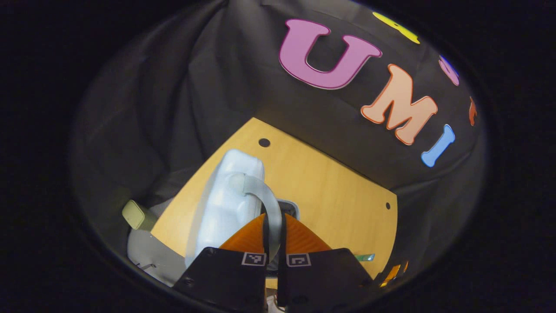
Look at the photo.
(1) How far is the point at <370, 222> from me, looking through this camera, in cm? Number only.
Solution: 49.2
(2) Hey, which is nearer the camera, the point at <324, 125> or the point at <289, 245>?
Solution: point at <289, 245>
(3) Is it the case that the point at <385, 208> is closer to the camera than the point at <216, 66>?
Solution: No
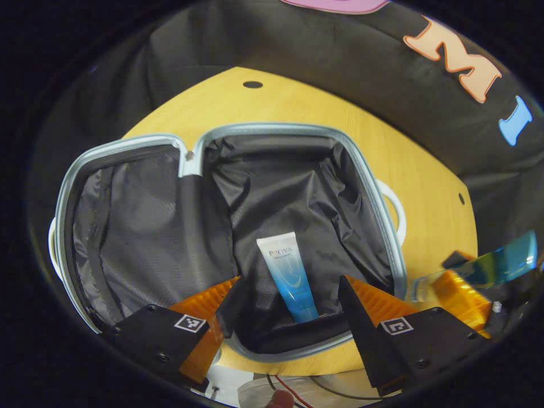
(4) How far is the point at <438, 159> from me, looking through this camera, in cm? Number only.
Solution: 41.4
(5) Hey, which is nearer the camera, the blue-and-white tube seen at <286, 277> or the desk seen at <421, 192>?
Solution: blue-and-white tube
(6) Is it the case that the point at <443, 147> is closer to the camera than the point at <173, 253>?
Solution: No
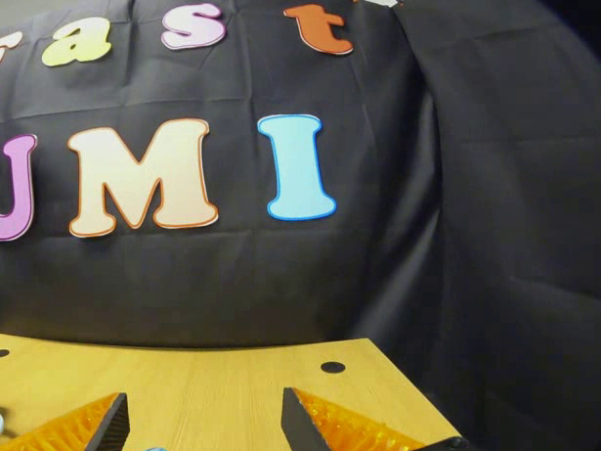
(7) How far is the wooden table seen at <223, 389> from me, looking through this camera, in cm? Number only.
Solution: 50.2
(8) Is it the case that the point at <32, 450> is closer to the camera than the point at <323, 185>?
Solution: Yes
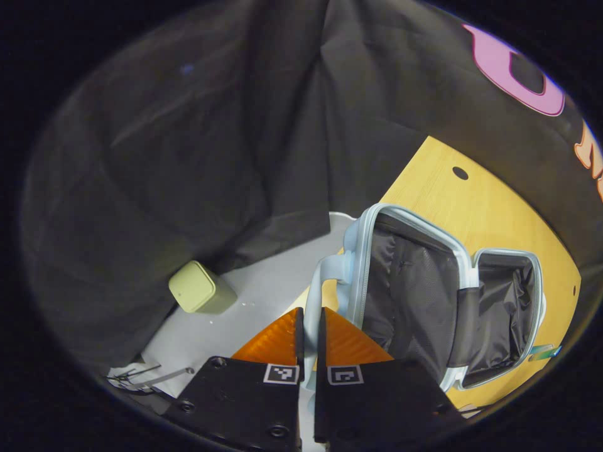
(9) How far is the pale green box seen at <200, 288> from me, looking through this camera, in cm? Number only.
Solution: 62.4
(10) Is it the case that the point at <342, 90> is closer to the camera than the grey floor seen at <266, 295>?
Solution: Yes
